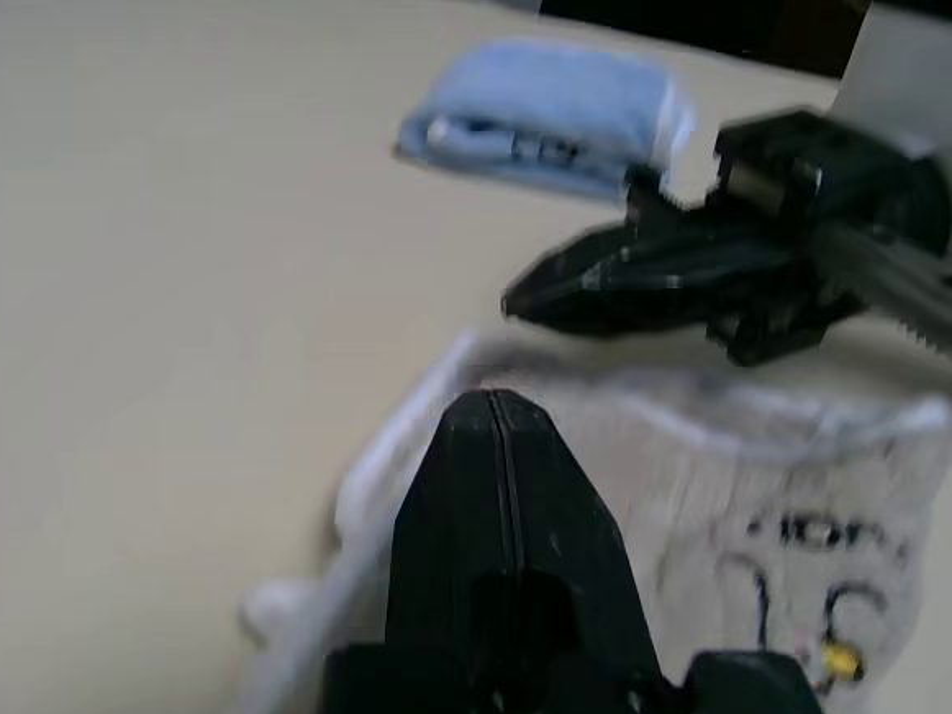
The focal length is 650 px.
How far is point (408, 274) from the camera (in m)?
0.305
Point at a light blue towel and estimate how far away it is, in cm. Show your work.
Location: (538, 112)
Endpoints: (429, 93), (685, 138)
Apparent span = √((685 − 429)² + (138 − 93)²) = 260 px
Physical span ≈ 14.8 cm
Depth = focal length × physical span ÷ apparent span = 650 × 14.8 ÷ 260 = 37.0 cm
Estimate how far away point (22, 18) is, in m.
0.541
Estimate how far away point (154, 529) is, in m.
0.195
